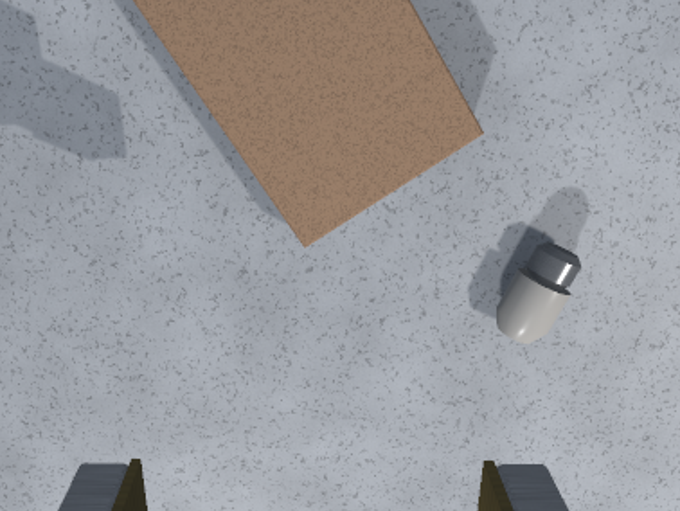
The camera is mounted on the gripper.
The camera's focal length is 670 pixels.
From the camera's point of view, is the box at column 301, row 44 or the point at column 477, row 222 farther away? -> point at column 477, row 222
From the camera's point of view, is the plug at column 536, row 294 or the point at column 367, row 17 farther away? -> plug at column 536, row 294
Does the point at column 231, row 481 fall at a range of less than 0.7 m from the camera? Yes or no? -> yes
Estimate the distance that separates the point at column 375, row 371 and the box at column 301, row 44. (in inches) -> 5.5
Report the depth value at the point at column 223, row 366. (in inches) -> 11.3
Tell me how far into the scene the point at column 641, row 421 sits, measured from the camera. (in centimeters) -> 30.8
